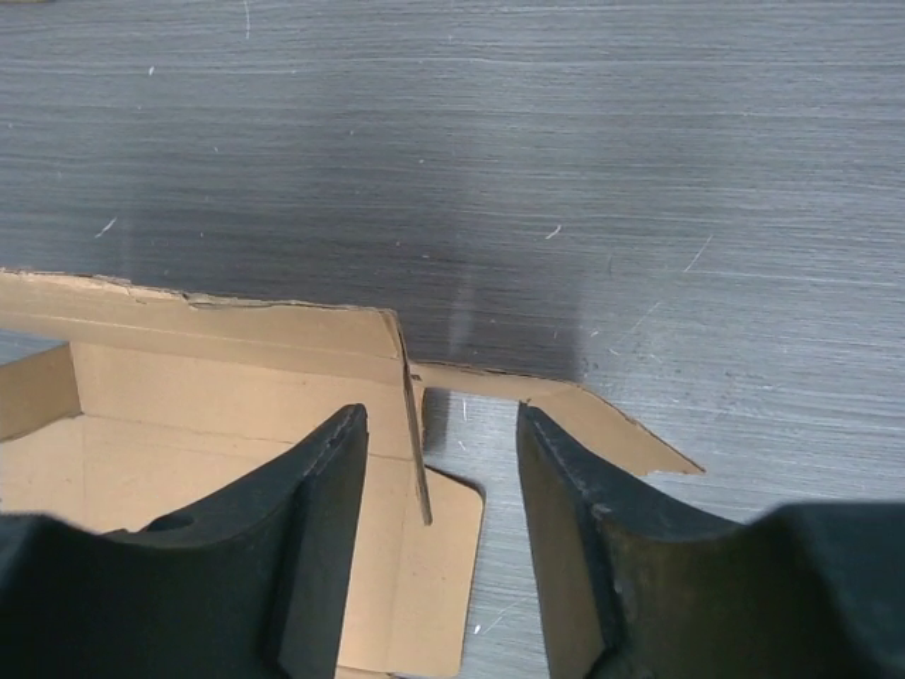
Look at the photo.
Lateral offset, tool tip to the cardboard seen at (164, 392) (cm)? Roughly is fine.
Answer: Left 21 centimeters
Moving forward 13 centimeters along where it's aimed, does the hand stay short of the cardboard seen at (164, 392)? (yes/no)
Answer: Yes
